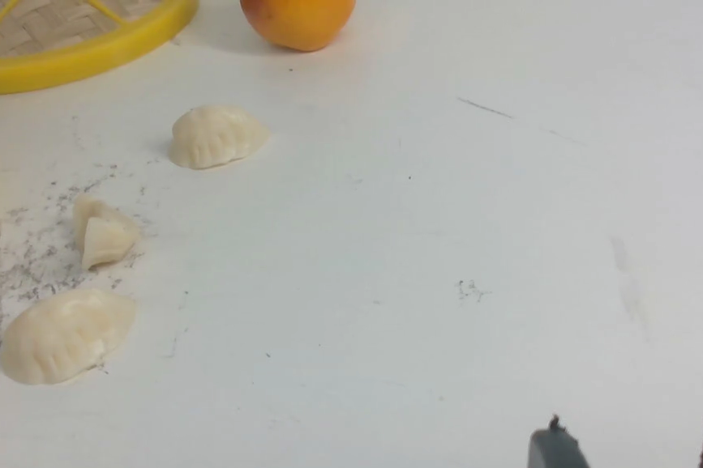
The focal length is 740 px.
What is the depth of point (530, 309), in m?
0.275
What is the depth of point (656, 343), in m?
0.255
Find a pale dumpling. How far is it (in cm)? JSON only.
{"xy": [106, 229], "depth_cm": 32.9}
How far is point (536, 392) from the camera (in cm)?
24.9
